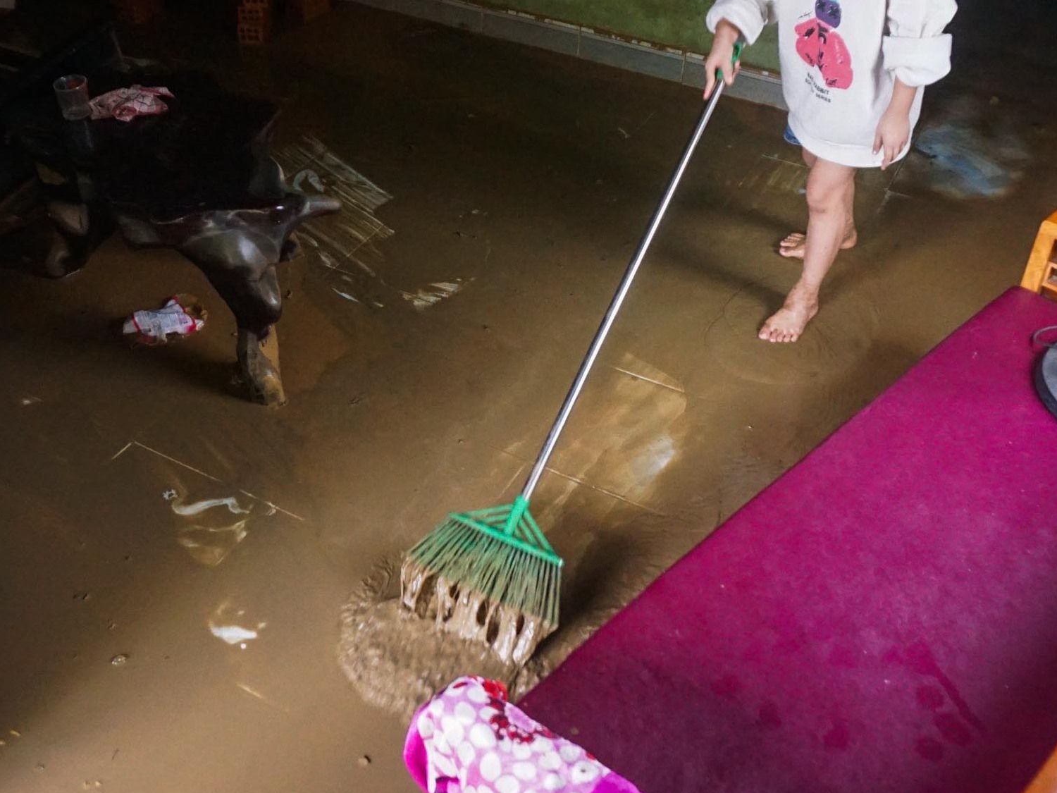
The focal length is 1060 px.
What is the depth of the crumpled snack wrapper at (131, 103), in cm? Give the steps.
Edges: (90, 112), (173, 94)
Real span ≈ 19.1 cm
Span in the image = √((173 - 90)² + (112 - 94)²) = 85 px
Distance = focal length × real span / span in the image = 1060 × 19.1 / 85 = 238.2 cm
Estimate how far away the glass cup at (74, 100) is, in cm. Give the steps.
Edges: (71, 74), (71, 121)
Real span ≈ 10.0 cm
Span in the image = 121 - 74 = 47 px
Distance = focal length × real span / span in the image = 1060 × 10.0 / 47 = 225.5 cm
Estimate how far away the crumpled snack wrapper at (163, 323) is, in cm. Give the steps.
Edges: (126, 336), (201, 306)
Real span ≈ 19.8 cm
Span in the image = √((201 - 126)² + (336 - 306)²) = 81 px
Distance = focal length × real span / span in the image = 1060 × 19.8 / 81 = 259.1 cm
